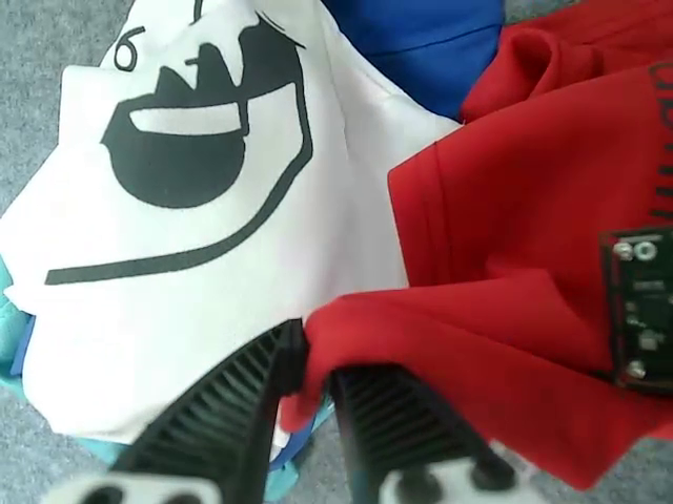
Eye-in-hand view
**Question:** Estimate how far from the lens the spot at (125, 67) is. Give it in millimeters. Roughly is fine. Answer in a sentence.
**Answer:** The photo places the spot at (125, 67) at a depth of 181 millimetres.

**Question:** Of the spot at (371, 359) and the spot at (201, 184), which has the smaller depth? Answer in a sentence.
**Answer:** Of the spot at (371, 359) and the spot at (201, 184), the one in front from the camera's view is the spot at (371, 359).

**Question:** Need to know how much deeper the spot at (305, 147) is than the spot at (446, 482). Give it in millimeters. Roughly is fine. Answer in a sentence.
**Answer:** Depth-wise, the spot at (305, 147) exceeds the spot at (446, 482) by 74 millimetres.

